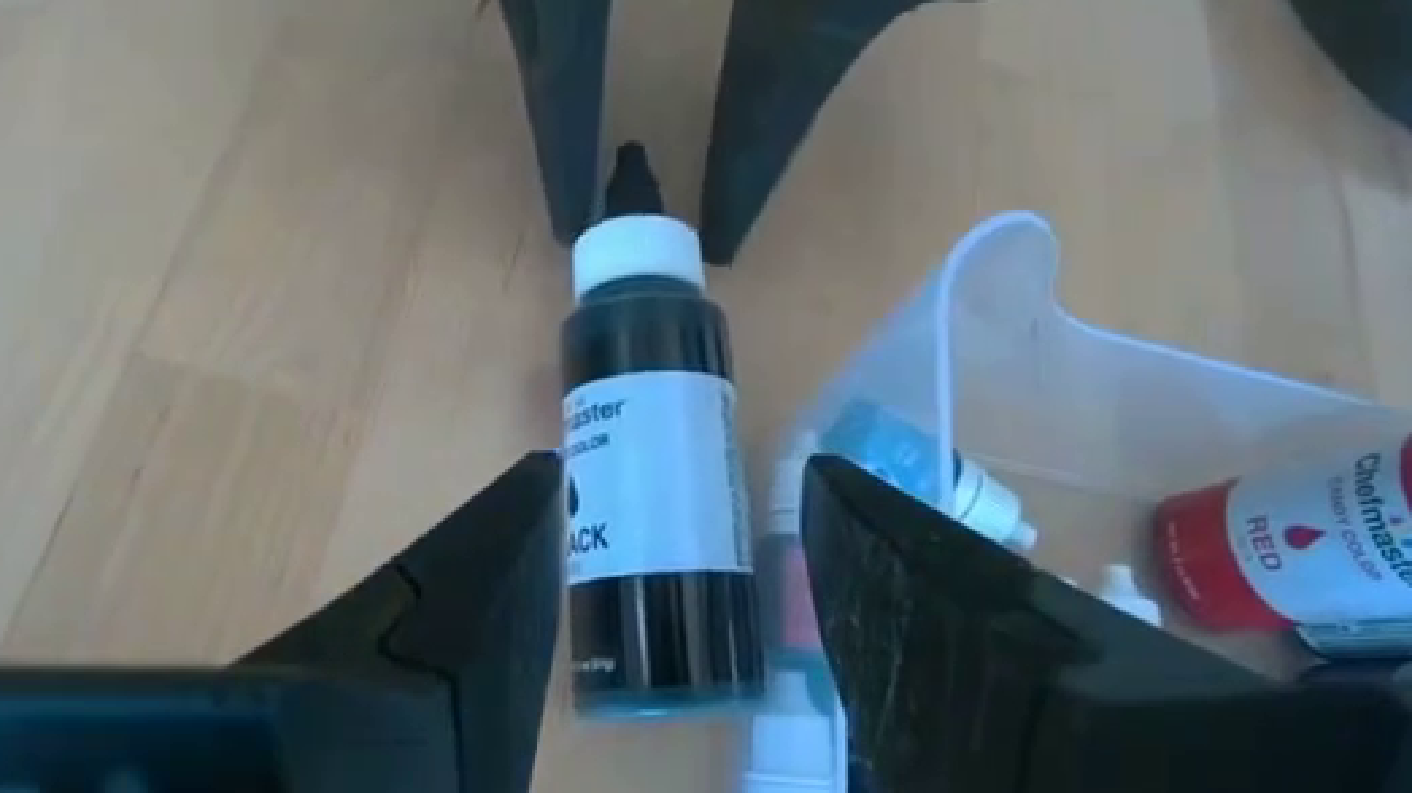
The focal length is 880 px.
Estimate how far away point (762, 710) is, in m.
0.168
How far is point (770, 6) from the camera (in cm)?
19.6
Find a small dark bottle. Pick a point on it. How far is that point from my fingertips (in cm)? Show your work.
Where the fingertips would meet: pixel (685, 524), depth ≈ 10.9 cm
Small dark bottle: pixel (660, 538), depth ≈ 14.9 cm
Ahead = object depth − fingertip depth = 14.9 − 10.9 = 4.0 cm
Right of the fingertips ≈ 0.0 cm
Down from the fingertips ≈ 0.9 cm
Straight-line distance = √(ahead² + right² + down²) = √(4.0² + 0.0² + 0.9²) = 4.1 cm
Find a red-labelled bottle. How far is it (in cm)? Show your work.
Position in the image: (1324, 538)
Edges: (1308, 463), (1321, 622)
Apparent span = √((1321 − 1308)² + (622 − 463)²) = 160 px
Actual span ≈ 3.5 cm
Depth = focal length × actual span ÷ apparent span = 880 × 3.5 ÷ 160 = 19.2 cm
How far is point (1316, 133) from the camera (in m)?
0.304
